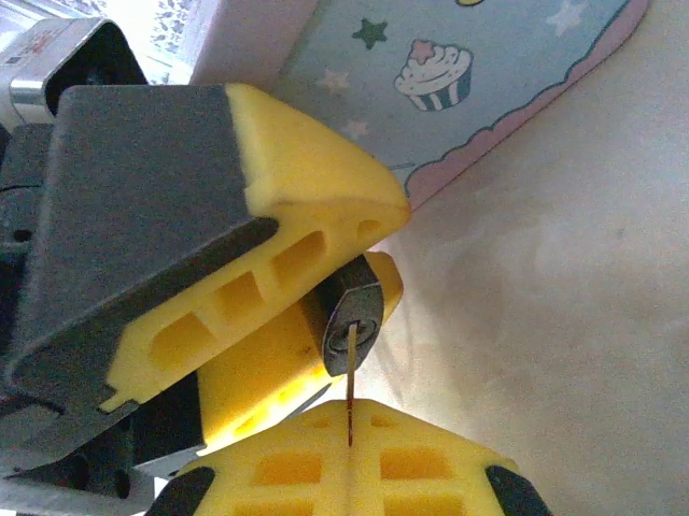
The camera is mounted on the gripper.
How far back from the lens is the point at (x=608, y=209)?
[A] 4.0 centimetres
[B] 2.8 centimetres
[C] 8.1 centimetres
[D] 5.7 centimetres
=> [C]
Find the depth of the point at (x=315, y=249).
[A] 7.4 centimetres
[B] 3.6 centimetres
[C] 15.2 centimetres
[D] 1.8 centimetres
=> [A]
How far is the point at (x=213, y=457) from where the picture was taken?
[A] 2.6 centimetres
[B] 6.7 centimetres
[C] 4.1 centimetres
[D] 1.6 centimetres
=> [B]
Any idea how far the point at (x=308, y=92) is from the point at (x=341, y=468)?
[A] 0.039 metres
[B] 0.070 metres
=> [B]
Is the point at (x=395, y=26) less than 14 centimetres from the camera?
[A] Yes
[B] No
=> [A]
